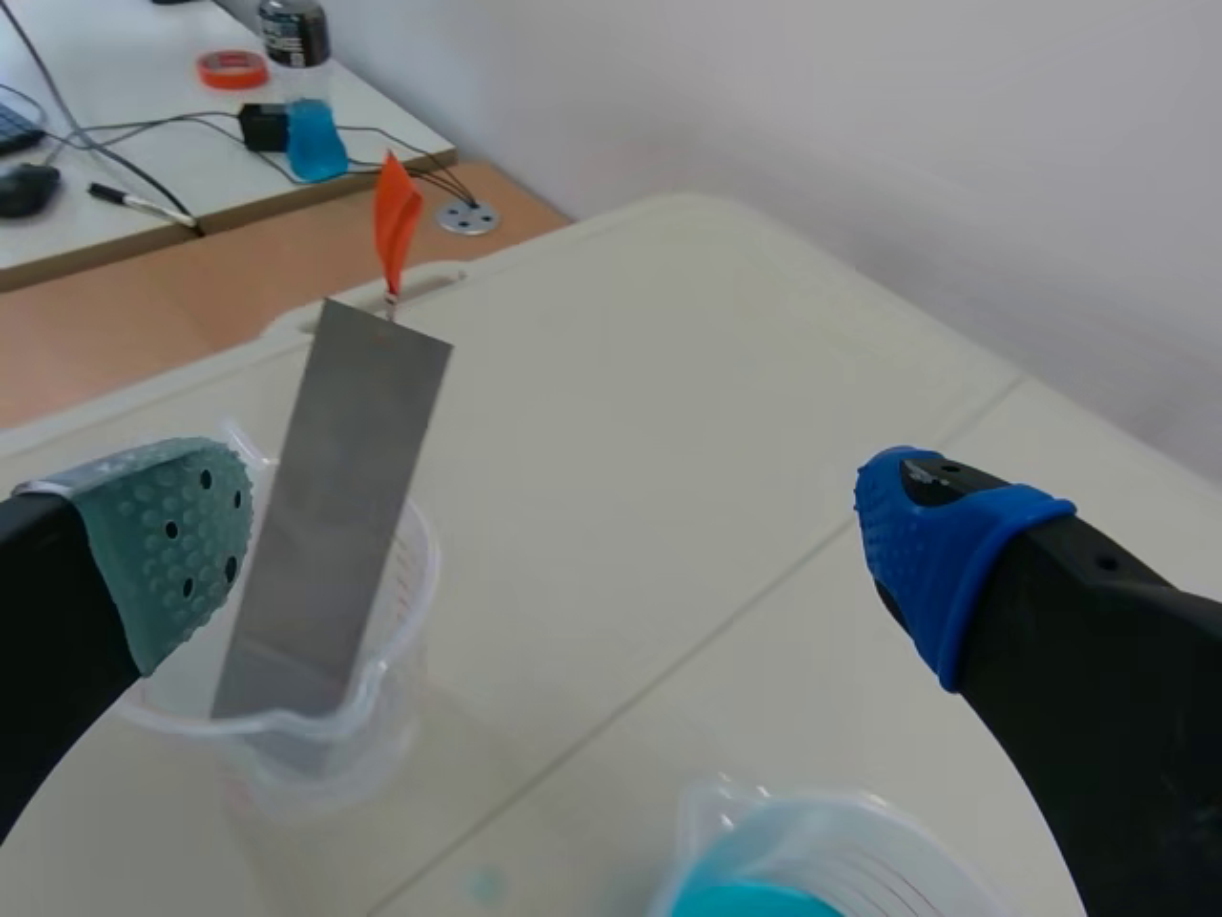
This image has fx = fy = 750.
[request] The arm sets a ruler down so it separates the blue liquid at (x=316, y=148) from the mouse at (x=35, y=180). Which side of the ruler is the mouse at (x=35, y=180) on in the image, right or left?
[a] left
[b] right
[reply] a
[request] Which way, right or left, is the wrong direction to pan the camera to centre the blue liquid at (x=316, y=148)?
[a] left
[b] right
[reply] b
